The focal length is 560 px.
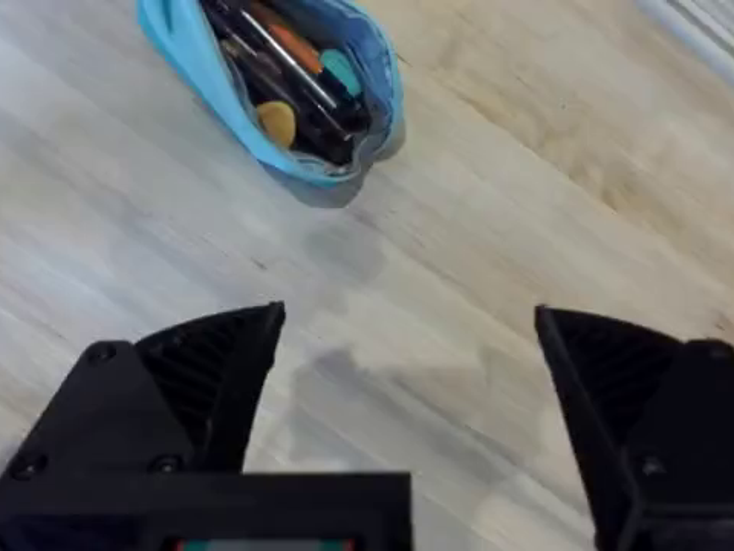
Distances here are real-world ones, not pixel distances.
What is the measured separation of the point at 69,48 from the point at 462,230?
34.9cm

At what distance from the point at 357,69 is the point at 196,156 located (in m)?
0.15

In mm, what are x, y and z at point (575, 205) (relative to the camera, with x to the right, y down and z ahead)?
(178, -60, 466)

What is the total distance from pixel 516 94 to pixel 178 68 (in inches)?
10.95

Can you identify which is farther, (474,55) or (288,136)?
(474,55)

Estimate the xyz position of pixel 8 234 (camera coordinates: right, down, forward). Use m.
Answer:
(-0.272, -0.031, 0.444)

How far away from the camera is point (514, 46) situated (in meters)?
0.48

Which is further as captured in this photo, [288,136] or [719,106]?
[719,106]

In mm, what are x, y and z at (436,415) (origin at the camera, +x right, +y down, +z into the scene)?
(55, 111, 441)

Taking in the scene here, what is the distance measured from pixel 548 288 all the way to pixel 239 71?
0.30 metres

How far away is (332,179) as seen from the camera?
40.2cm

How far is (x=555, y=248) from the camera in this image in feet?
1.51

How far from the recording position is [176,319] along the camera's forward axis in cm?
44.1

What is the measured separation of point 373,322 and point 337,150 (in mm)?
138

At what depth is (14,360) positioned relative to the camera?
43.3cm

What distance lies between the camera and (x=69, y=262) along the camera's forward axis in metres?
0.44

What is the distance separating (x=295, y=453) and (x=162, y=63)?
0.33 metres

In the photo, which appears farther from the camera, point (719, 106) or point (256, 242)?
point (719, 106)

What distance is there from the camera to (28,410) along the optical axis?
43.0cm

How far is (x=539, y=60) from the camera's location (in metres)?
0.48

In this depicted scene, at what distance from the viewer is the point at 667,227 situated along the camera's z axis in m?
0.47
